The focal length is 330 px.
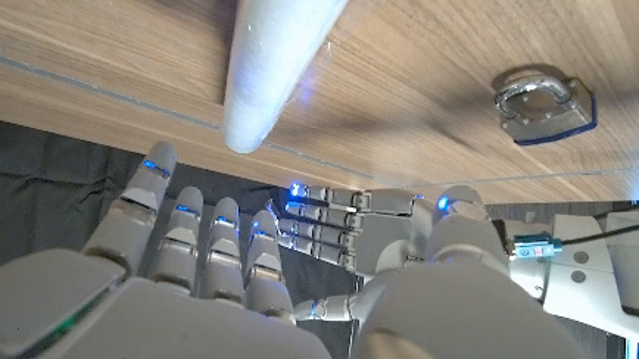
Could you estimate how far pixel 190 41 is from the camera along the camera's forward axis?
245mm

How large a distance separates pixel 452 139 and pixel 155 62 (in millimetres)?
321

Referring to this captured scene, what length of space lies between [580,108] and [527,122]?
1.23 inches

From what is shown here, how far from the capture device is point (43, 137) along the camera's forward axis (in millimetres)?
562

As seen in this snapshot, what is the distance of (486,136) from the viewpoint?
386mm

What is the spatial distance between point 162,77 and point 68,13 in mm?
85

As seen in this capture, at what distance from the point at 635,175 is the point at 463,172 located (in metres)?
0.20

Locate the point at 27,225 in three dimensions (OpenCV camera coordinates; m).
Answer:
(-0.539, 0.078, 0.547)

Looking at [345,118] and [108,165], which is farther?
[108,165]

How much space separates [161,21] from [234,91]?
0.210ft

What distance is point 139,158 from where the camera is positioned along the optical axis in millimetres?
667

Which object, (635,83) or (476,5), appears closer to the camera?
(476,5)

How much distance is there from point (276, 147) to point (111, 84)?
0.729 ft

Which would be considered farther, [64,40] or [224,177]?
[224,177]

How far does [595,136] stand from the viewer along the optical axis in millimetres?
364

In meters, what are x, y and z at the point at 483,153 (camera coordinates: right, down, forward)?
(0.205, -0.027, 0.442)

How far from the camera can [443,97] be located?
0.30m

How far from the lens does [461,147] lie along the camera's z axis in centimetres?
42.6

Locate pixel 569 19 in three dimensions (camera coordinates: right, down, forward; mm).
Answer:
(136, -79, 207)

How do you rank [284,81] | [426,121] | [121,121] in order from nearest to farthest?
[284,81]
[426,121]
[121,121]

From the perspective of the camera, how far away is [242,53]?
184mm

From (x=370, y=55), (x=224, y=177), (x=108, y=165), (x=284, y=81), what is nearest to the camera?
(x=284, y=81)

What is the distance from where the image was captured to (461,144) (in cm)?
41.5
